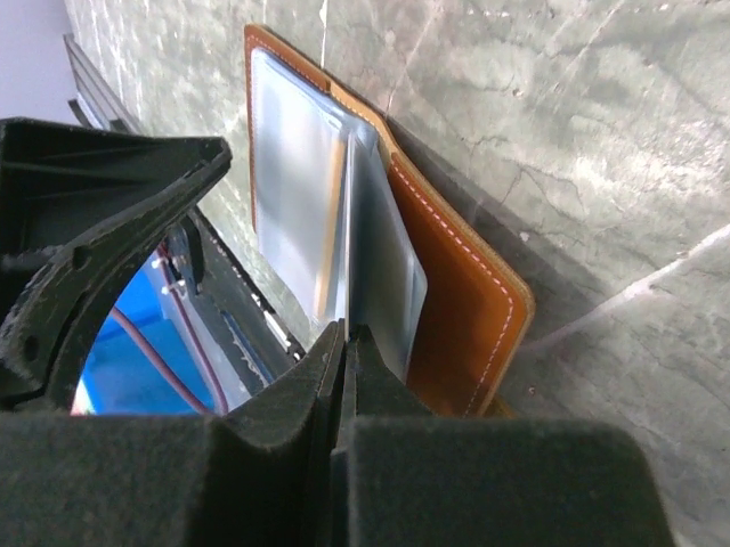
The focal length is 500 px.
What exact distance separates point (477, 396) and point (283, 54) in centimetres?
13.3

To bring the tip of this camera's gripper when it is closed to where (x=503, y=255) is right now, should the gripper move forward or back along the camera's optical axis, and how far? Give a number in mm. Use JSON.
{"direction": "back", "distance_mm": 24}

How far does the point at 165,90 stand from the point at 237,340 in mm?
177

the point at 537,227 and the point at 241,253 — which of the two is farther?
the point at 241,253

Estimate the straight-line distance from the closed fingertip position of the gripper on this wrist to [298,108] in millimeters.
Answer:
74

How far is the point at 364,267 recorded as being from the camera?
0.149 metres

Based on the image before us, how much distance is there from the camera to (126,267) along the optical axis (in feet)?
0.603

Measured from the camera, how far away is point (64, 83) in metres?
0.609

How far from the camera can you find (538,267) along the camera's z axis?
0.118 metres

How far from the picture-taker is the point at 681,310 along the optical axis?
0.305ft

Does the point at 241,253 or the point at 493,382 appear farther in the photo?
the point at 241,253

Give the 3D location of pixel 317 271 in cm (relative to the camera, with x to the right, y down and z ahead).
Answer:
(-1.7, -0.1, 18.3)

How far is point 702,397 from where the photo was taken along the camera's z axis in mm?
95

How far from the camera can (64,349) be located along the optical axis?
0.530 ft

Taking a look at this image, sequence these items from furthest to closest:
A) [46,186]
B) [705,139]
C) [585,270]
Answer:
1. [46,186]
2. [585,270]
3. [705,139]

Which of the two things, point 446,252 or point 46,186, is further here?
point 46,186

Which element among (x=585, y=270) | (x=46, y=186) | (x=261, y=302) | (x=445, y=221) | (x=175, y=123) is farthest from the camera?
(x=175, y=123)

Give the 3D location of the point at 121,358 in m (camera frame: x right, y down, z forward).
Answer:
(-0.278, 0.097, 0.565)

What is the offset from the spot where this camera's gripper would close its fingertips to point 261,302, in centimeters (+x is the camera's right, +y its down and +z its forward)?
(-5.8, 0.0, 15.4)

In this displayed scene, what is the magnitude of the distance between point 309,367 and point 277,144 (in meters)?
0.102

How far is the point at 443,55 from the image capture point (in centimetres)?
12.0

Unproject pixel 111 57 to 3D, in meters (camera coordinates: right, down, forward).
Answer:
(-0.222, -0.189, 0.429)

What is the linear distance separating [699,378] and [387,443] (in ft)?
0.293

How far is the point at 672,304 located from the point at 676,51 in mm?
45

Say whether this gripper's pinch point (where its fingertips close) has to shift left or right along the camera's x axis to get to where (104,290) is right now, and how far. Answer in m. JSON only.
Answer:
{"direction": "left", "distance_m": 0.089}

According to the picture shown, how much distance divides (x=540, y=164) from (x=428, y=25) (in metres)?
0.045

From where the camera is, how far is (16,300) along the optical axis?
15.0 cm
